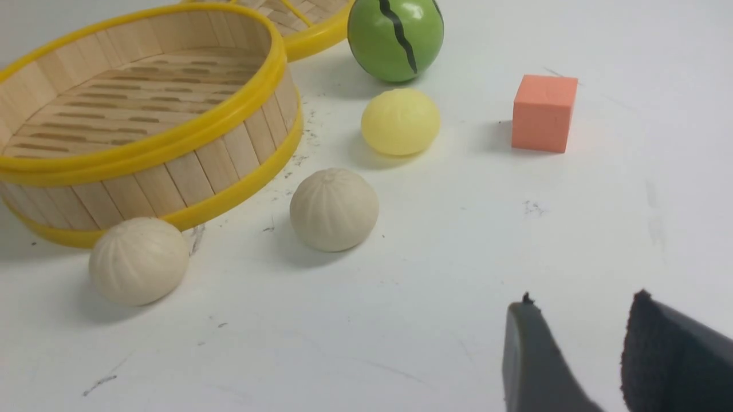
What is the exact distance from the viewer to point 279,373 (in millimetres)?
247

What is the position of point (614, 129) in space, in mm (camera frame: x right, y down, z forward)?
(156, -57, 344)

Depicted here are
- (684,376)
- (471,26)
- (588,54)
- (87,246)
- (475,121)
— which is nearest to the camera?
(684,376)

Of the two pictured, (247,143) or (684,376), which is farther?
(247,143)

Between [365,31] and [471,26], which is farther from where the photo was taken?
[471,26]

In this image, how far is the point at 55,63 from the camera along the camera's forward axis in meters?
0.42

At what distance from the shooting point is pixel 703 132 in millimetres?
329

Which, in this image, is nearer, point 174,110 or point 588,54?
point 174,110

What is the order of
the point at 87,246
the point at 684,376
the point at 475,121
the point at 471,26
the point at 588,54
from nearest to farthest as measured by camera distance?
the point at 684,376 → the point at 87,246 → the point at 475,121 → the point at 588,54 → the point at 471,26

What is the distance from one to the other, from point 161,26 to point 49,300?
25.6cm

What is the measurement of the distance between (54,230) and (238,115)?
0.457 ft

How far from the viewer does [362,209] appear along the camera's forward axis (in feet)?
0.93

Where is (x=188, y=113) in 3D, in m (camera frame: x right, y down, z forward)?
(-0.139, -0.076, 0.385)

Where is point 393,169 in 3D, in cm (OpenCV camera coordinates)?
(1.1, -3.1, 34.7)

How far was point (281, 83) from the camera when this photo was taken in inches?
13.75

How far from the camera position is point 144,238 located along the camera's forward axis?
0.28 meters

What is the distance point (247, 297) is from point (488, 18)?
1.165 ft

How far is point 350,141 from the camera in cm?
37.8

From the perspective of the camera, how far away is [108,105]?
40.9 centimetres

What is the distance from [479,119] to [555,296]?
0.16 metres

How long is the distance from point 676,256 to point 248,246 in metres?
0.23

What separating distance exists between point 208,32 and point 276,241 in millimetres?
234

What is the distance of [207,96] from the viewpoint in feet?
1.31
